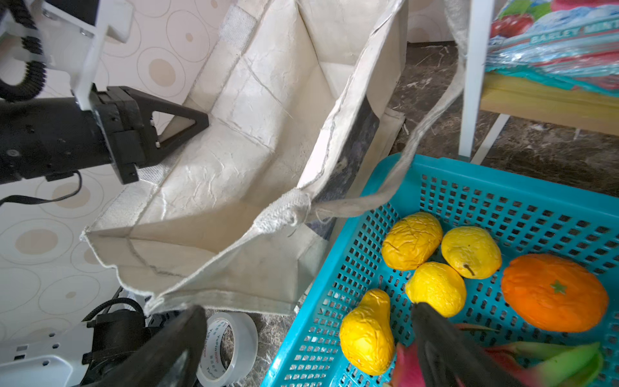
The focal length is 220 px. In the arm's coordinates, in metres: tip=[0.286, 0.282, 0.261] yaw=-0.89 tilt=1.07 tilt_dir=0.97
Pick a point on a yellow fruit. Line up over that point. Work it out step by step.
Yellow fruit: at (366, 336)
Going straight down, the gripper lands at: (390, 322)
Offset right in the image ≈ -0.024 m
Offset up in the image ≈ -0.013 m
Image right, in the arm's axes = (cos(yaw), sin(yaw)) = (cos(-0.89), sin(-0.89)) = (0.629, -0.777)
Image up, in the arm's axes = (-sin(yaw), cos(yaw)) = (0.777, 0.629)
Move = offset right × image right + offset up × image up = -0.024 × (0.629, -0.777) + (-0.013) × (0.777, 0.629) = (-0.025, 0.010) m
Goal = tip + move = (0.286, 0.282) + (-0.025, 0.010) = (0.261, 0.292) m
Length of the move = √((-0.025)² + 0.010²) = 0.027 m
Lined up before the move (within 0.02 m)? 0.027 ≥ 0.02, so no
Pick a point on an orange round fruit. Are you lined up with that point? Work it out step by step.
Orange round fruit: at (557, 296)
Going straight down, the gripper lands at: (390, 322)
Offset right in the image ≈ 0.150 m
Offset up in the image ≈ 0.016 m
Image right, in the arm's axes = (cos(yaw), sin(yaw)) = (cos(-0.89), sin(-0.89)) = (0.629, -0.777)
Image up, in the arm's axes = (-sin(yaw), cos(yaw)) = (0.777, 0.629)
Move = offset right × image right + offset up × image up = 0.150 × (0.629, -0.777) + 0.016 × (0.777, 0.629) = (0.107, -0.106) m
Goal = tip + move = (0.286, 0.282) + (0.107, -0.106) = (0.393, 0.176) m
Length of the move = √(0.107² + (-0.106)²) = 0.151 m
Lined up (within 0.02 m)? 0.151 ≥ 0.02, so no
